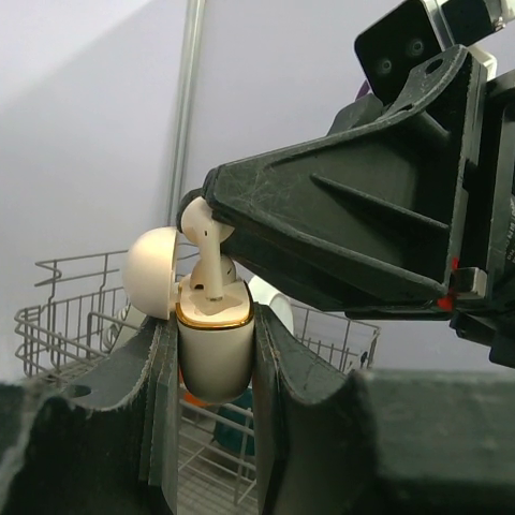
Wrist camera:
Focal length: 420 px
Distance, please: fingertips to the cream charging case located at (215, 349).
1) 0.08 m
2) 0.18 m
3) 0.38 m
4) 0.04 m
4)
